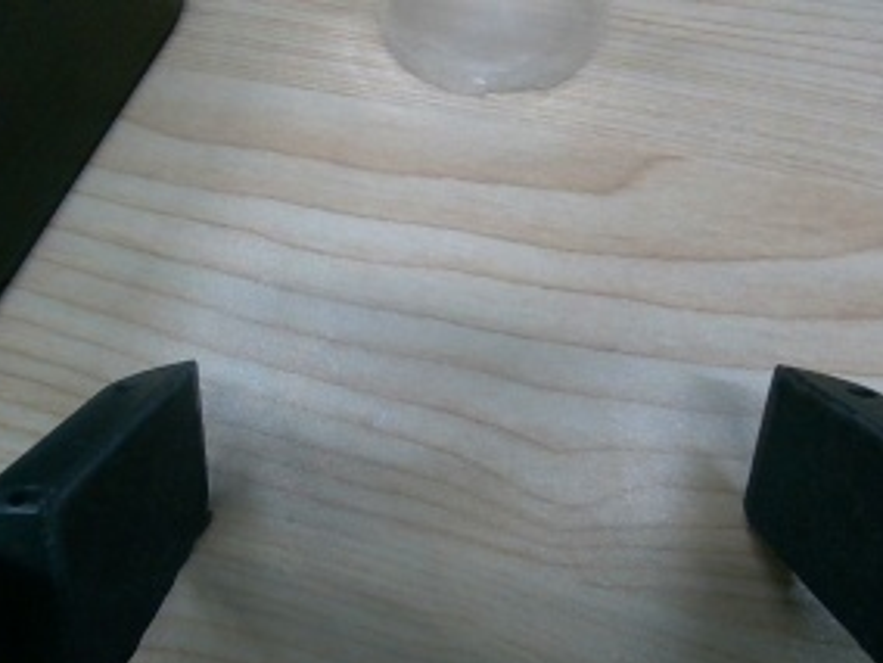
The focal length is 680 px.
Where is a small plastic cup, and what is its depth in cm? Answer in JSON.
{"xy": [480, 48], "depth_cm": 14.7}
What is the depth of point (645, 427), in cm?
10.6
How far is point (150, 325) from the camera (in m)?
0.116
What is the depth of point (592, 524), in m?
0.099
